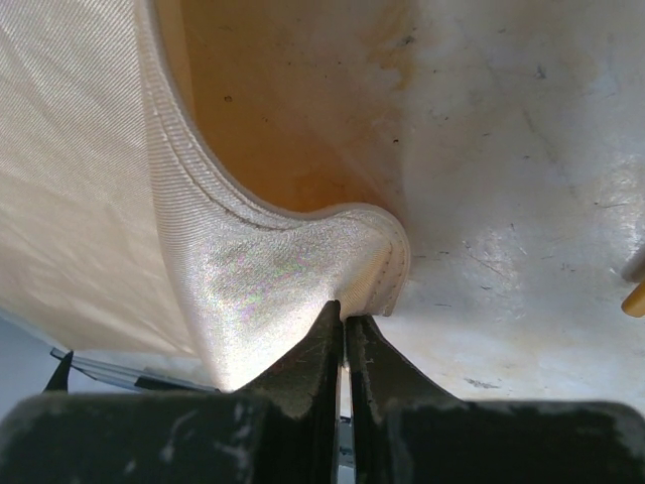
distance camera the surface at [28, 368]
Use cm. Round it. Reply in plain English.
The range from the camera to the surface at [28, 368] is 60 centimetres.
How far apart are the surface at [590, 149] and the surface at [28, 368] in real space, point to point? Use cm. Round it. Reply in plain English.
The real-world distance between the surface at [590, 149] and the surface at [28, 368] is approximately 70 centimetres.
Is the surface at [89, 298] located more distant from the camera compared to the surface at [72, 29]? Yes or no?
yes
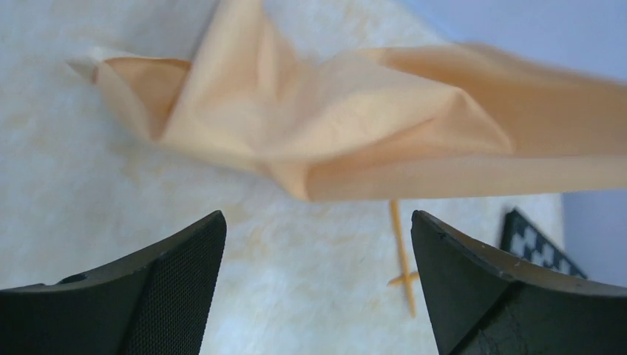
distance camera the surface at [38, 171]
Use cm. Round it. Reply in plain English.
The range from the camera to the surface at [38, 171] is 28 centimetres.
How far apart are the surface at [38, 171] and the surface at [365, 37] in real space, point to point? Use cm. Round it. Reply in plain English.
The real-world distance between the surface at [38, 171] and the surface at [365, 37] is approximately 47 centimetres.
Is the surface at [71, 232] located more distant from the camera compared to the surface at [279, 308]? Yes or no?
no
